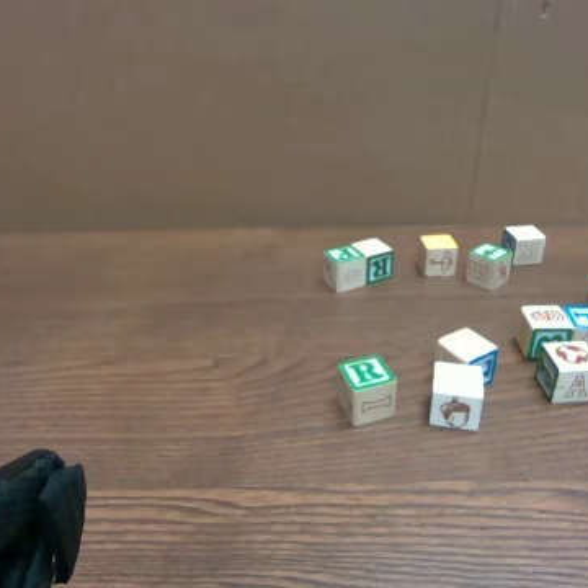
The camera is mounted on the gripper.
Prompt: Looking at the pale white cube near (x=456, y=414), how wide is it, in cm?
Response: 2.9 cm.

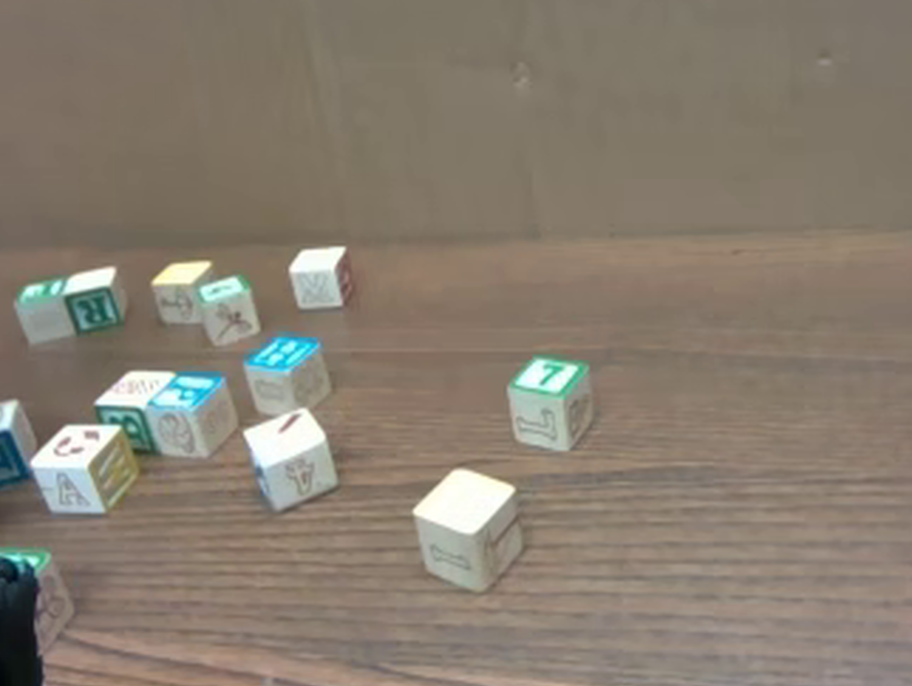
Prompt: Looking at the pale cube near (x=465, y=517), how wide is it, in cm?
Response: 4.6 cm.

